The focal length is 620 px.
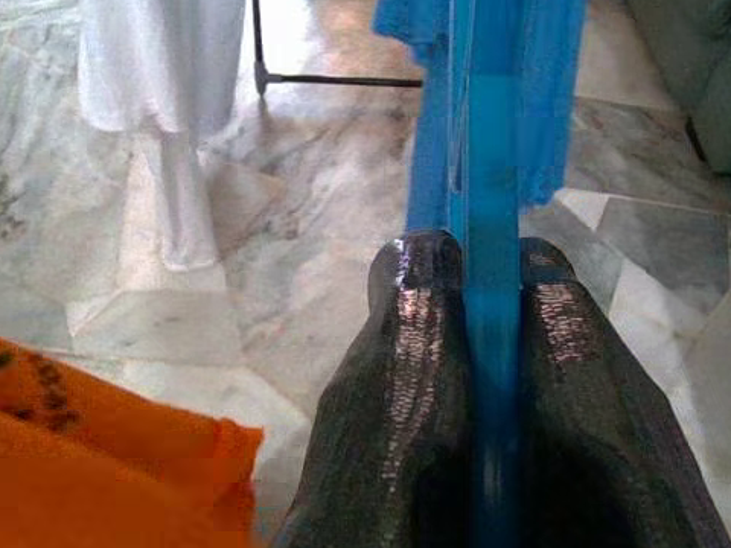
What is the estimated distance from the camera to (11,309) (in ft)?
3.127

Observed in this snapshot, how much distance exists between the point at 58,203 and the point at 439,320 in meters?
1.151

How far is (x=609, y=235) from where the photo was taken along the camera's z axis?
1.030 meters

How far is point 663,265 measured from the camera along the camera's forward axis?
0.991 meters

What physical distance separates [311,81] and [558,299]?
128.6cm

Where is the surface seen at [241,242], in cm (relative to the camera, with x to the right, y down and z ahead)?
(-20.1, -5.2, 102.5)

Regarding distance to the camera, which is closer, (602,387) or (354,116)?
(602,387)

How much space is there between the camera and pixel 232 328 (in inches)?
36.54

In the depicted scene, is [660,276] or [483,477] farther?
[660,276]

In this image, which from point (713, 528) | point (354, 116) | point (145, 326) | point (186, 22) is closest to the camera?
point (713, 528)

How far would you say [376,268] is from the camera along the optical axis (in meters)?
0.081

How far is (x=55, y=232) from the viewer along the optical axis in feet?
3.419

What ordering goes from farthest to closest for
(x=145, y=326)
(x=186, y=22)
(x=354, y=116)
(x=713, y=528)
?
(x=354, y=116) → (x=145, y=326) → (x=186, y=22) → (x=713, y=528)

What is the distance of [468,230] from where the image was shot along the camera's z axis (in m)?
0.076

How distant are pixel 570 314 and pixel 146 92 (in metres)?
0.748

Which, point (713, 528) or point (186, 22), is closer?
point (713, 528)

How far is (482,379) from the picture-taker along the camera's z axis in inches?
2.67

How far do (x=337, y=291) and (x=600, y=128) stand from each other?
2.128 feet

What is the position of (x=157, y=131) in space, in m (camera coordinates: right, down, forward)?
(-0.261, -0.180, 0.787)

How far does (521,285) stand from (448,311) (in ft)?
0.034

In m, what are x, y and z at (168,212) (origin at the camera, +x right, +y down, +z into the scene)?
(-0.281, -0.089, 0.899)

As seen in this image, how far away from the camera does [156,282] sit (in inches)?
38.63

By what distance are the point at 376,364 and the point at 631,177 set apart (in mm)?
1176
